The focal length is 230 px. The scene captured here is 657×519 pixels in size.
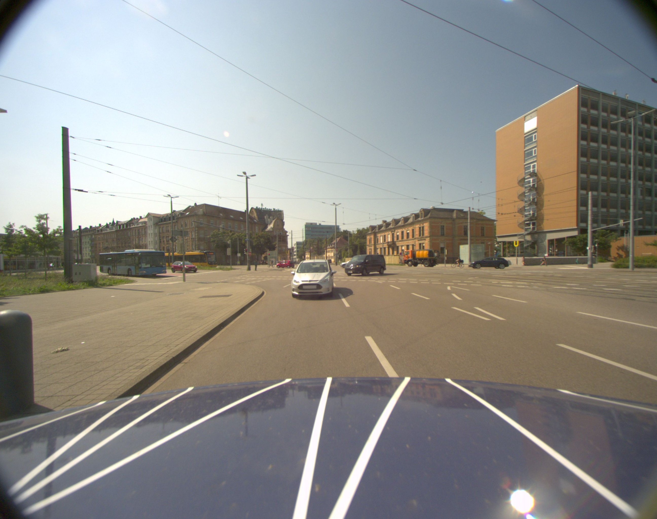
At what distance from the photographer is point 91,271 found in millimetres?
14850

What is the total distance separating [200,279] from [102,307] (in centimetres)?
1443

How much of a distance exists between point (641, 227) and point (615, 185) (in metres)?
14.1

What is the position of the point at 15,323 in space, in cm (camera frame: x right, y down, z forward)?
(-891, 173, 655)

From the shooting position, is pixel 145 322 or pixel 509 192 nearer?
pixel 145 322

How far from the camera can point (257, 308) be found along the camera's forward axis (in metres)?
8.24

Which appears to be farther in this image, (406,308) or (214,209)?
(214,209)

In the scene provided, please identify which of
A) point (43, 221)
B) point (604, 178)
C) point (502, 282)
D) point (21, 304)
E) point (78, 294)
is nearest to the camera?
point (21, 304)

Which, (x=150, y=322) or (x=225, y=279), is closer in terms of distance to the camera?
(x=150, y=322)

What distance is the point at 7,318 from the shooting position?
7.07 m

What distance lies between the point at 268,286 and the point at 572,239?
66.4 m

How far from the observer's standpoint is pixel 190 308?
26.7ft

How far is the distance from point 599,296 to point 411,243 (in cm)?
5481

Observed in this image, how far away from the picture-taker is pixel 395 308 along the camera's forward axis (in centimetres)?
768

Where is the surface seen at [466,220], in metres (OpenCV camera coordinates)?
(33.36, -10.07, 56.35)

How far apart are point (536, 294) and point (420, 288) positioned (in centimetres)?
486

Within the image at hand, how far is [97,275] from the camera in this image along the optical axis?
15330mm

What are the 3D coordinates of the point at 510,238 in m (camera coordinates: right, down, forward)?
(50.38, -6.63, 64.42)

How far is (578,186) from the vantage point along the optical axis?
50330 mm

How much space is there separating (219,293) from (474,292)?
1260 cm

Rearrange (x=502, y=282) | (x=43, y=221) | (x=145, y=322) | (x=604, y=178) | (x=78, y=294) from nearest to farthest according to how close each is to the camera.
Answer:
(x=145, y=322) < (x=78, y=294) < (x=502, y=282) < (x=43, y=221) < (x=604, y=178)

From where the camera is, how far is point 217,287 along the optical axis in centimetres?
1511

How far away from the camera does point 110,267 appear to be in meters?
28.3
